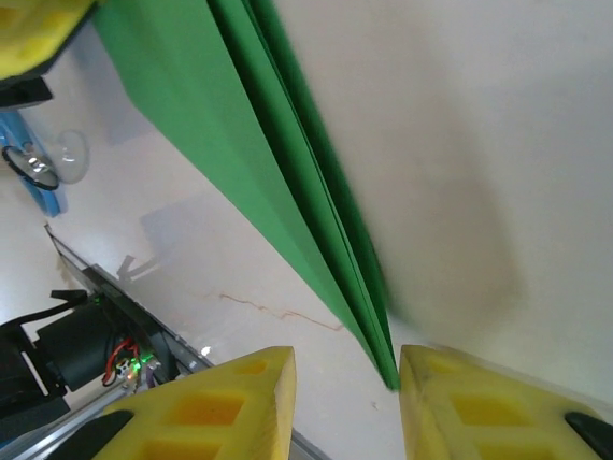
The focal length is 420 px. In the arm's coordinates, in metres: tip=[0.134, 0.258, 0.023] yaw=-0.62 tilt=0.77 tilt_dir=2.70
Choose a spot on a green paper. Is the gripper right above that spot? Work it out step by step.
Green paper: pixel (191, 54)
Going straight down, the gripper lands at: (371, 346)
Offset right in the picture ≈ -0.066 m
Offset up in the picture ≈ 0.055 m
Picture right, in the arm's axes = (cos(yaw), sin(yaw)) = (cos(-0.62), sin(-0.62)) = (0.814, -0.581)
Picture up, in the arm's axes = (-sin(yaw), cos(yaw)) = (0.581, 0.814)
Move = offset right * picture right + offset up * picture up = -0.066 * (0.814, -0.581) + 0.055 * (0.581, 0.814) = (-0.022, 0.083) m
Target = tip + move = (0.134, 0.258) + (-0.022, 0.083) = (0.112, 0.341) m
Length of the move = sqrt((-0.022)^2 + 0.083^2) = 0.086 m
Lined up (within 0.02 m)? 0.086 >= 0.02, so no
